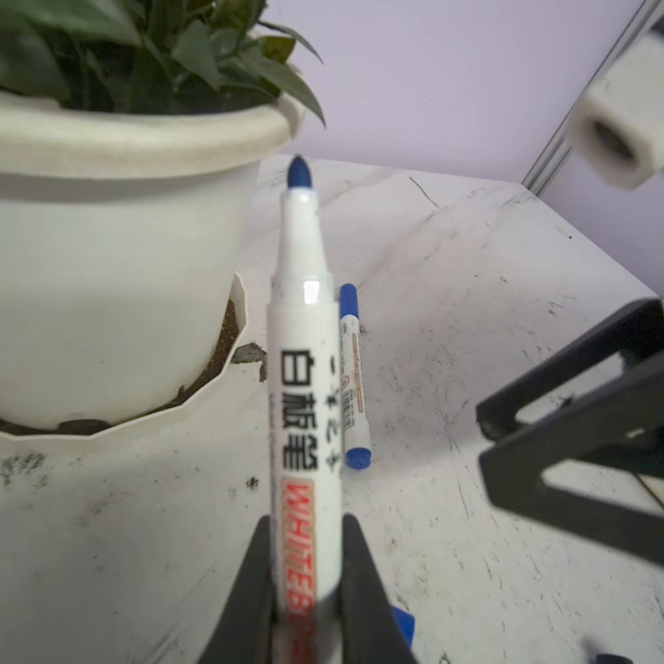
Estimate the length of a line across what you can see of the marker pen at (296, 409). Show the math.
Actual size ≈ 1.1 cm
Edges: (269, 410), (339, 409)
Size in the image = √((339 − 269)² + (410 − 409)²) = 70 px
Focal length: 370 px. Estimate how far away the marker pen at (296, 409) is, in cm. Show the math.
Distance from the camera = focal length × actual size ÷ size in the image = 370 × 1.1 ÷ 70 = 5.8 cm
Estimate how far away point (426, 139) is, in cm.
53.5
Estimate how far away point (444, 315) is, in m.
0.323
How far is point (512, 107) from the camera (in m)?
0.557
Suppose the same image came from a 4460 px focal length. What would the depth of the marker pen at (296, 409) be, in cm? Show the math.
Distance from the camera = focal length × actual size ÷ size in the image = 4460 × 1.1 ÷ 70 = 70.1 cm
